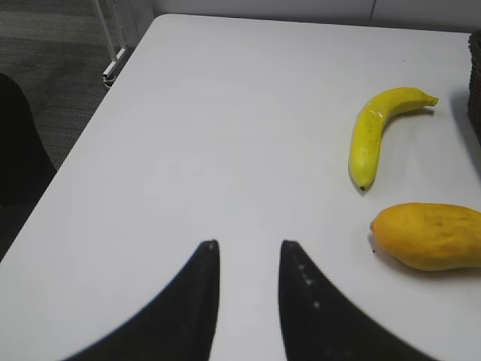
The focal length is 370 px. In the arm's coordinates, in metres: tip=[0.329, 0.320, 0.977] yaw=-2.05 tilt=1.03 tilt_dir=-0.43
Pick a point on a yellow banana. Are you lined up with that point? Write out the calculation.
Yellow banana: pixel (375, 131)
Where the gripper would land, going straight down: below the image
Gap right in the image ≈ 0.124 m
Gap up in the image ≈ 0.231 m
Image right, in the arm's axes = (cos(yaw), sin(yaw)) = (cos(-2.05), sin(-2.05)) = (-0.461, -0.887)
Image up, in the arm's axes = (-sin(yaw), cos(yaw)) = (0.887, -0.461)
Move = gap right × image right + gap up × image up = 0.124 × (-0.461, -0.887) + 0.231 × (0.887, -0.461) = (0.148, -0.216) m
New position = tip + move = (0.329, 0.320) + (0.148, -0.216) = (0.477, 0.104) m
Distance to move = √(0.148² + (-0.216)²) = 0.262 m
Lined up (within 0.02 m)? 0.262 ≥ 0.02, so no
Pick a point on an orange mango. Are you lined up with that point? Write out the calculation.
Orange mango: pixel (429, 235)
Where the gripper would land, going straight down: below the image
Gap right in the image ≈ 0.134 m
Gap up in the image ≈ 0.096 m
Image right, in the arm's axes = (cos(yaw), sin(yaw)) = (cos(-2.05), sin(-2.05)) = (-0.461, -0.887)
Image up, in the arm's axes = (-sin(yaw), cos(yaw)) = (0.887, -0.461)
Move = gap right × image right + gap up × image up = 0.134 × (-0.461, -0.887) + 0.096 × (0.887, -0.461) = (0.023, -0.163) m
New position = tip + move = (0.329, 0.320) + (0.023, -0.163) = (0.352, 0.157) m
Distance to move = √(0.023² + (-0.163)²) = 0.165 m
Lined up (within 0.02 m)? 0.165 ≥ 0.02, so no
